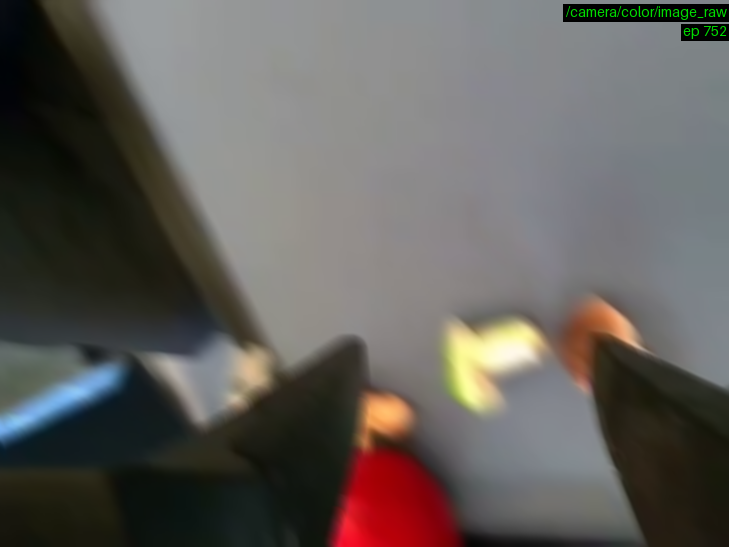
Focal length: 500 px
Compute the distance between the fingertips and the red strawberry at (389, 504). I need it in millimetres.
It measures 96mm.

